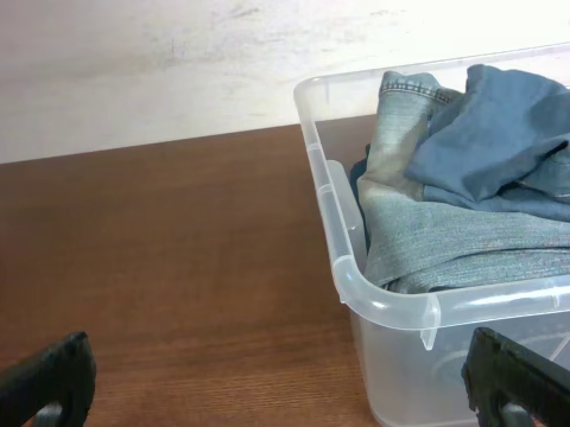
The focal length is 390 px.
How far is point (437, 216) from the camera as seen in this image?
223 millimetres

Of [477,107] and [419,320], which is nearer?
[419,320]

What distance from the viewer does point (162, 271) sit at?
0.37 metres

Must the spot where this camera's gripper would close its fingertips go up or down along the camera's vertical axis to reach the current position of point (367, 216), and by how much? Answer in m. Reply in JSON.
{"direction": "up", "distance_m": 0.032}

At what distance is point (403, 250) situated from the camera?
20.8 centimetres

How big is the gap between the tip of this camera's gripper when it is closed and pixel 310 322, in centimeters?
21.1

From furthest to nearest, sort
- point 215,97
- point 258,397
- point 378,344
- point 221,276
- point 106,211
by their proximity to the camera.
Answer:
point 215,97 → point 106,211 → point 221,276 → point 258,397 → point 378,344

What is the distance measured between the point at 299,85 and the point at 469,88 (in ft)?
0.48

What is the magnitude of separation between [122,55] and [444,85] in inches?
17.70

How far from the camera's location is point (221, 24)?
535mm

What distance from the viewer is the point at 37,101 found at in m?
0.60

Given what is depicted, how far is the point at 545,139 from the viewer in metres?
0.25

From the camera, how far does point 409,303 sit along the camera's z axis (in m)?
0.16

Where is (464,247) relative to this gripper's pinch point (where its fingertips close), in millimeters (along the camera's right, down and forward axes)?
(95, -16, 106)

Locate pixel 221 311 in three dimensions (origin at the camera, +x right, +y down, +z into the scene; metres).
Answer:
(-0.053, 0.081, 0.320)

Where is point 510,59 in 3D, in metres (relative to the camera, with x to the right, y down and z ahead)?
(0.203, -0.139, 0.346)

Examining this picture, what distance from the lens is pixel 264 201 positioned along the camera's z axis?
0.45m

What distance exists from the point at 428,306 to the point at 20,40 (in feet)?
2.14

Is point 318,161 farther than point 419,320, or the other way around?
point 318,161

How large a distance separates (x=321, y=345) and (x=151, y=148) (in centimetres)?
45.6

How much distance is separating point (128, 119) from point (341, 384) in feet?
1.74

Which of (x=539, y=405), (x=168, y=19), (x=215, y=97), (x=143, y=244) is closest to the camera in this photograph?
(x=539, y=405)

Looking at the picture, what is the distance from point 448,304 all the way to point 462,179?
0.11 m

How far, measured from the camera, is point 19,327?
333 millimetres

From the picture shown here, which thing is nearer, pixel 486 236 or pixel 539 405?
pixel 539 405

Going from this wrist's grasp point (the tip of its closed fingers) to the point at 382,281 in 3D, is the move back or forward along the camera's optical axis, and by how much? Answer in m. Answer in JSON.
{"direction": "forward", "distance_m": 0.110}

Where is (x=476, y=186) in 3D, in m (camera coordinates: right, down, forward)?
(0.119, -0.017, 0.239)
